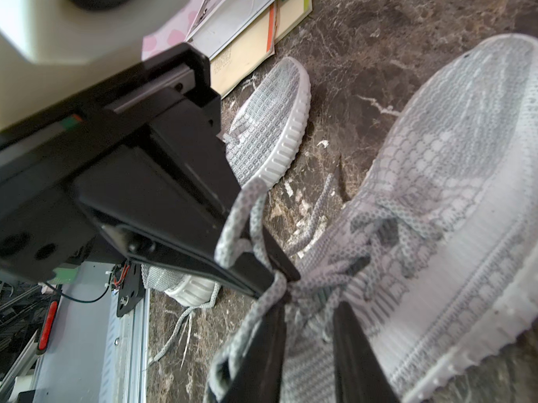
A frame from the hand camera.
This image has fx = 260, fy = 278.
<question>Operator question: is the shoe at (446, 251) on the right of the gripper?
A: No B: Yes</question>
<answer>B</answer>
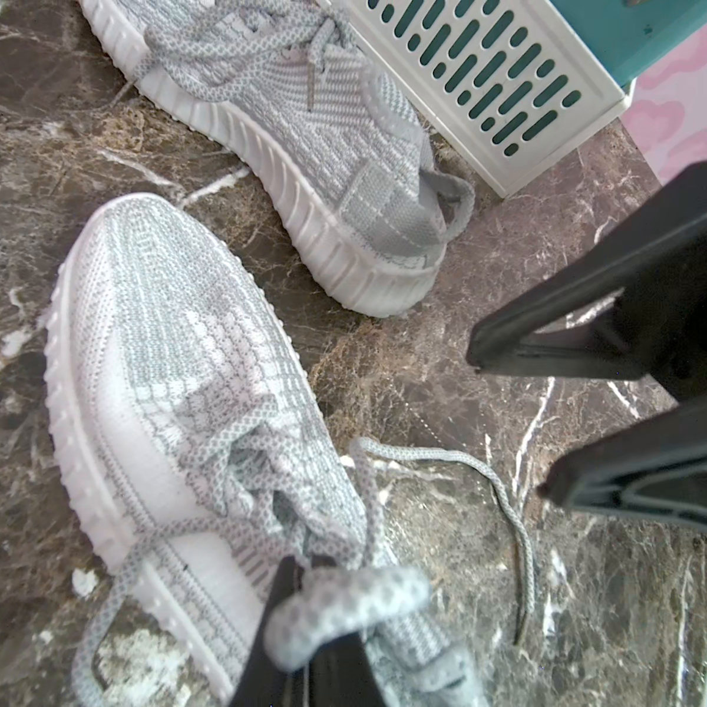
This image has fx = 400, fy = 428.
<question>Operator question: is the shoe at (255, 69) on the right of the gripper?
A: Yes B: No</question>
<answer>B</answer>
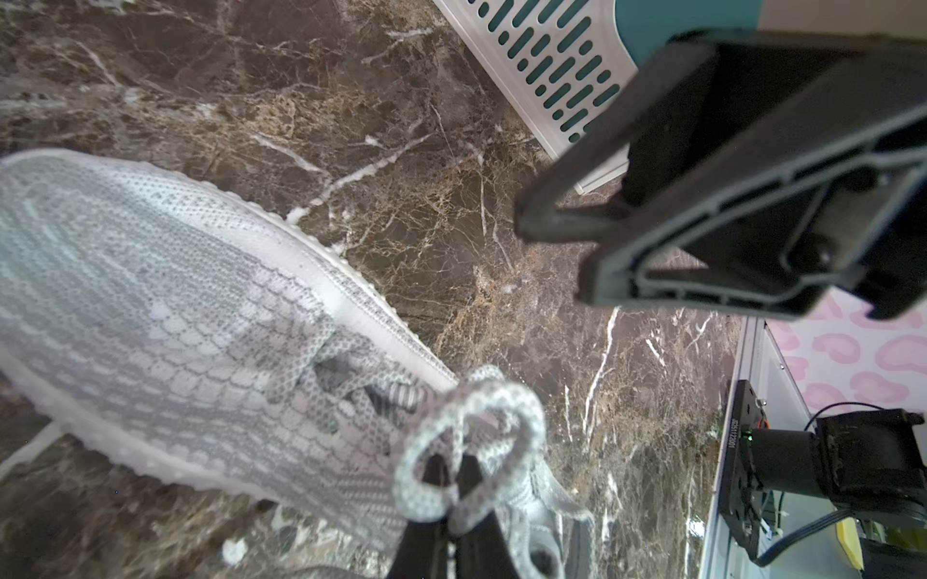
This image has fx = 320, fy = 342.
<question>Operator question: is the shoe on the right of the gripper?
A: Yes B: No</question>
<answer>B</answer>
